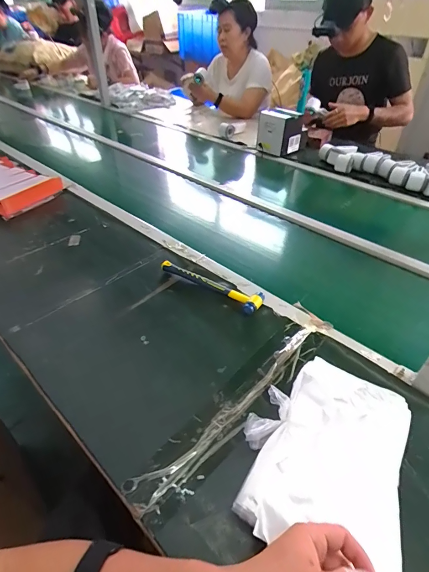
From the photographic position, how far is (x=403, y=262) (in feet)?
2.796

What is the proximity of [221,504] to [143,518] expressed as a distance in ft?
0.315

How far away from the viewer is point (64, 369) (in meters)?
0.578

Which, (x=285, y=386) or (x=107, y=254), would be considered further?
(x=107, y=254)

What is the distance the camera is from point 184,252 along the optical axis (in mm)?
822

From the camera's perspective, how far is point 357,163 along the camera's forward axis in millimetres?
1172

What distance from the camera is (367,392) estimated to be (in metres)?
0.460

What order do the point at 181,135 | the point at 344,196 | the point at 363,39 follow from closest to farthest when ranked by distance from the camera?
the point at 363,39, the point at 344,196, the point at 181,135

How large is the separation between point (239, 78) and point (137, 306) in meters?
1.586

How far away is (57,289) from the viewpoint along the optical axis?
71.7 cm

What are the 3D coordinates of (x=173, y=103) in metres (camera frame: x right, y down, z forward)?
(-0.238, -1.062, 1.924)

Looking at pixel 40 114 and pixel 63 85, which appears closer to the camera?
pixel 40 114

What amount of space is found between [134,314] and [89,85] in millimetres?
2181

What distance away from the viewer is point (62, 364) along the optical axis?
22.96 inches

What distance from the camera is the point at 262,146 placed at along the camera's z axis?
51.10 inches

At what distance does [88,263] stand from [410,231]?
5.309 ft

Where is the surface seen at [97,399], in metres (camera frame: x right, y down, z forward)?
(-0.189, 0.183, 0.535)

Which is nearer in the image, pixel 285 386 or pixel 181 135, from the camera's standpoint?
pixel 285 386

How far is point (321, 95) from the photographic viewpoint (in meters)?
1.620

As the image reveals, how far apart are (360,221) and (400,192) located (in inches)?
28.90

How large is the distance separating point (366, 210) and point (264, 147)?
2.462ft

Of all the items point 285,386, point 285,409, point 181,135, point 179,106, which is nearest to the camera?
point 285,409

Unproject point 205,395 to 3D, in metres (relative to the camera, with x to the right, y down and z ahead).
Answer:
(-0.015, 0.175, 0.528)
